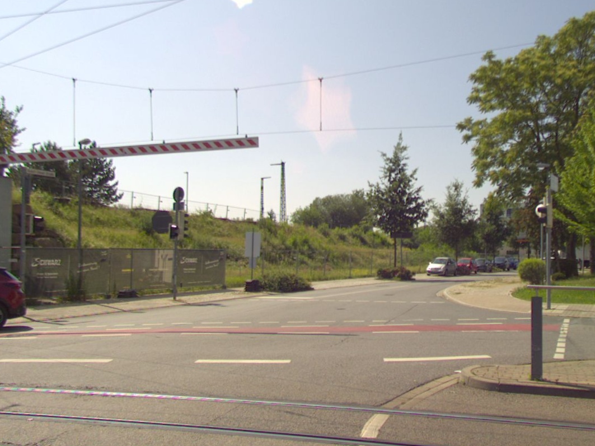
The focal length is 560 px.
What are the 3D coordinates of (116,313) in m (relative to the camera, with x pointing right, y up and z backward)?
(-5.82, -2.87, -18.52)

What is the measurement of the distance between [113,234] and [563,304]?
28897 millimetres

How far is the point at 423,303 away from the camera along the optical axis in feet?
61.0

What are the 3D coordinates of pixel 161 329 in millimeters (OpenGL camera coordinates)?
(-3054, -2344, -12801)

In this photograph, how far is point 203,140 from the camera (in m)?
14.1

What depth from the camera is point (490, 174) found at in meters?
30.8

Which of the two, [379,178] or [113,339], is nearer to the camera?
[113,339]

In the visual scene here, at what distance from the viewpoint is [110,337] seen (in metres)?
11.3

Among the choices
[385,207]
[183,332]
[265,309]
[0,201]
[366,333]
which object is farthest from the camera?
[385,207]

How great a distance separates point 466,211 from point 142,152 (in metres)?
42.4

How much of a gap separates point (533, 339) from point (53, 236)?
22.9 m

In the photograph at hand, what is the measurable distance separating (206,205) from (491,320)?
49.1 m

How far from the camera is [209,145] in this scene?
45.8 feet

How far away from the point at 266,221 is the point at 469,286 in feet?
140

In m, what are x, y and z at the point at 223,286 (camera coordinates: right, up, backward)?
(-3.78, -3.16, -28.98)

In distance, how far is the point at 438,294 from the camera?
23.7 m

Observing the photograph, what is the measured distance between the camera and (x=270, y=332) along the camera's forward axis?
1151 cm

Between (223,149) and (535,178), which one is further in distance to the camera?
(535,178)

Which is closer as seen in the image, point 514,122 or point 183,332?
point 183,332

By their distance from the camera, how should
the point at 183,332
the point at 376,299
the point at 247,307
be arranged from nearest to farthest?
the point at 183,332 < the point at 247,307 < the point at 376,299

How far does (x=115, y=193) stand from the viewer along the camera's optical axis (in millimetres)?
67572

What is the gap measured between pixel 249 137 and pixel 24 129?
3216 cm

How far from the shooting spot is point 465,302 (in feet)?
59.4
